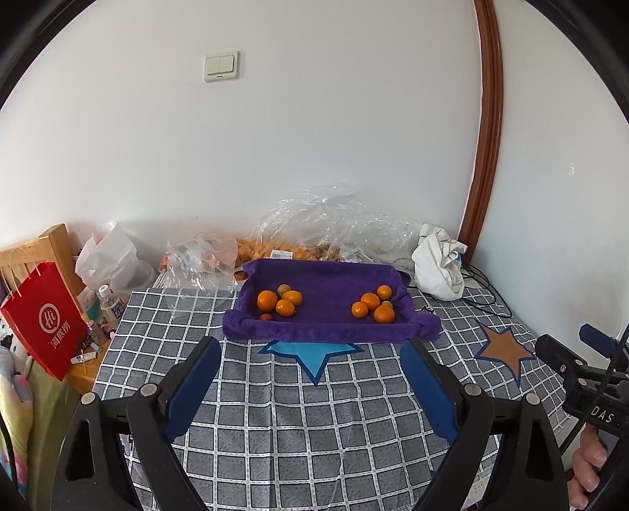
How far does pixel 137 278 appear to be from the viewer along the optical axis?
22.16 inches

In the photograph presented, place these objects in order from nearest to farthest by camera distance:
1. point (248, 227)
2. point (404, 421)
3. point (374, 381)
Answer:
point (404, 421)
point (374, 381)
point (248, 227)

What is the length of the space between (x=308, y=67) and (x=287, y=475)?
0.79 metres

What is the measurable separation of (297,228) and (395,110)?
0.43 m

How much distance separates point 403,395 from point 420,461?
0.12 metres

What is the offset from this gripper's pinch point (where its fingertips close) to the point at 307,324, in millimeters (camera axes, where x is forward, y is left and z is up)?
(272, 5, -52)

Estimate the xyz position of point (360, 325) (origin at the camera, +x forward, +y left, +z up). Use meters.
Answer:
(0.406, -0.086, -0.092)

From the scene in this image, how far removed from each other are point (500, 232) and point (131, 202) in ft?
3.77

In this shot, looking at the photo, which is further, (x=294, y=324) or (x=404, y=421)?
(x=294, y=324)

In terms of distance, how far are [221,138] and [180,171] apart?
14.5cm

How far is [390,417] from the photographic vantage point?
0.952 feet

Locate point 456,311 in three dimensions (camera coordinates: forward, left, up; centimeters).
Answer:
(48.9, -34.3, -9.2)

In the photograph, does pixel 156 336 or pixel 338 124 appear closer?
pixel 156 336

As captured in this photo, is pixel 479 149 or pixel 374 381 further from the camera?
pixel 479 149

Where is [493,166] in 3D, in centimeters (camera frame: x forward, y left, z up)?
(55.4, -58.5, 34.0)

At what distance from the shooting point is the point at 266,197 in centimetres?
61.9

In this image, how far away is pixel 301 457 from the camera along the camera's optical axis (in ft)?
0.79

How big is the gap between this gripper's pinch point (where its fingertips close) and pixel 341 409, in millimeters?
242

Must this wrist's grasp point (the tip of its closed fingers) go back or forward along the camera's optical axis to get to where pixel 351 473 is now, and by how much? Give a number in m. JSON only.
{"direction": "forward", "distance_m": 0.092}

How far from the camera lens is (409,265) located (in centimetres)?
63.7

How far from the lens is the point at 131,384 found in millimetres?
281

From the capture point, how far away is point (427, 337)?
416mm

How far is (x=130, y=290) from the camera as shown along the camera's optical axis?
0.54 m

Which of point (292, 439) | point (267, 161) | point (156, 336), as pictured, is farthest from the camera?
point (267, 161)

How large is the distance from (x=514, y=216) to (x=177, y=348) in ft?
2.99

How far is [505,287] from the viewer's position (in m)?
0.57

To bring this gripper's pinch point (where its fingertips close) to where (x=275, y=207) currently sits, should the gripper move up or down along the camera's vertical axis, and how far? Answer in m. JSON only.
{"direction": "up", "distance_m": 0.201}
